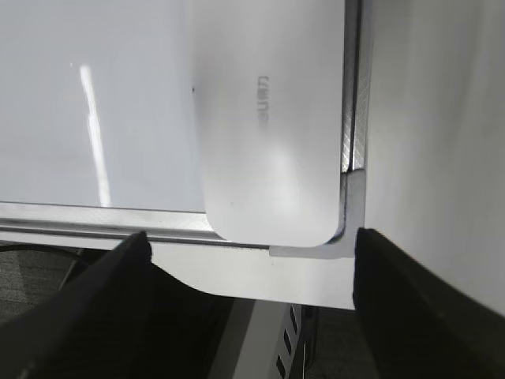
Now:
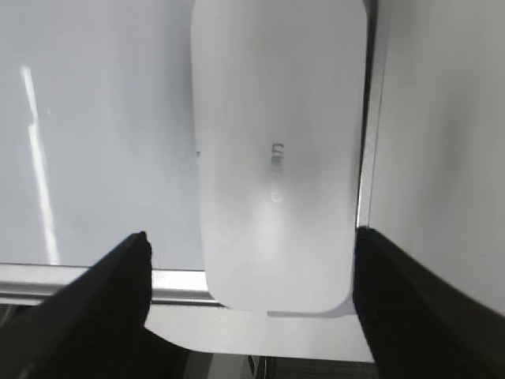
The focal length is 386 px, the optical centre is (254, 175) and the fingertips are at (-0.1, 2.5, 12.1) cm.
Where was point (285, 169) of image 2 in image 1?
[271, 102]
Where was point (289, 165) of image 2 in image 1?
[274, 98]
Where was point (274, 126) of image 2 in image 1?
[259, 57]
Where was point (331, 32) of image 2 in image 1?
out of view
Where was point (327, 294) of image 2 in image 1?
[318, 229]
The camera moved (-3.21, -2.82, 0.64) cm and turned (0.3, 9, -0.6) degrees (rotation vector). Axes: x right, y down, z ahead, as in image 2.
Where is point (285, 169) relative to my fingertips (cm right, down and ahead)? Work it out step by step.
In image 1: (271, 102)
Lens distortion: small
With the camera's turn undone = (271, 102) rotated by (-0.3, -9, 0.6) degrees = (211, 104)
Disparity in x = 211 - 285 = -74 px
Pixels from centre = 211 - 254 = -43 px
Depth = (focal length × move right - pixels from centre × move ahead) / disparity = (386 × (-3.21) - (-43) × 0.64) / (-74) = (-1239.06 - (-27.52)) / (-74) = -1211.54 / (-74) = 16.4 cm
Right of the camera = (x - centre x) × depth / focal length = (285 - 254) × 16.4 / 386 = 1.3 cm
Down from the camera = (y - centre y) × depth / focal length = (169 - 175) × 16.4 / 386 = -0.3 cm
Offset = (right, down, depth) - fingertips = (1.3, -0.3, 16.4) - (-0.1, 2.5, 12.1) = (1.4, -2.8, 4.3) cm
Would the fingertips close on that exact spot? no
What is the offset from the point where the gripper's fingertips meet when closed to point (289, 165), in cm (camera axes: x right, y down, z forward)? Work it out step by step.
In image 1: (274, 98)
Lens distortion: small
With the camera's turn undone = (274, 98) rotated by (-0.3, -9, 0.6) degrees = (214, 100)
Disparity in x = 214 - 289 = -75 px
Pixels from centre = 214 - 254 = -40 px
Depth = (focal length × move right - pixels from centre × move ahead) / disparity = (386 × (-3.21) - (-40) × 0.64) / (-75) = (-1239.06 - (-25.6)) / (-75) = -1213.46 / (-75) = 16.2 cm
Right of the camera = (x - centre x) × depth / focal length = (289 - 254) × 16.2 / 386 = 1.5 cm
Down from the camera = (y - centre y) × depth / focal length = (165 - 175) × 16.2 / 386 = -0.4 cm
Offset = (right, down, depth) - fingertips = (1.5, -0.4, 16.2) - (-0.1, 2.5, 12.1) = (1.6, -2.9, 4.1) cm
Would the fingertips close on that exact spot? no
